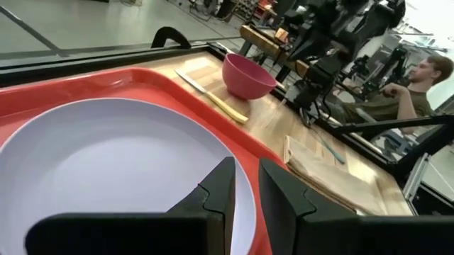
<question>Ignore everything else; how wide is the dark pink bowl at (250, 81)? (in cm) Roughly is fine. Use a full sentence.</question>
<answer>From the image, the width of the dark pink bowl at (250, 81) is estimated at 13 cm.</answer>
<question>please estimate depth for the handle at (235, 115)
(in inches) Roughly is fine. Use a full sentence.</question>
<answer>Looking through the camera, the handle at (235, 115) is about 19 in away.</answer>
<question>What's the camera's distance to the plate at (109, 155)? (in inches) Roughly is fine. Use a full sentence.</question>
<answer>In camera coordinates, the plate at (109, 155) has a depth of 11 in.</answer>
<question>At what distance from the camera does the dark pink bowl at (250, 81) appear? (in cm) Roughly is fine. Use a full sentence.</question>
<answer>The distance between the lens and the dark pink bowl at (250, 81) is 53 cm.</answer>
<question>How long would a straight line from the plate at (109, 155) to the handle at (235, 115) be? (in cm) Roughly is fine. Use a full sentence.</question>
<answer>In the real scene, the plate at (109, 155) and the handle at (235, 115) are separated by 28 cm, point to point.</answer>
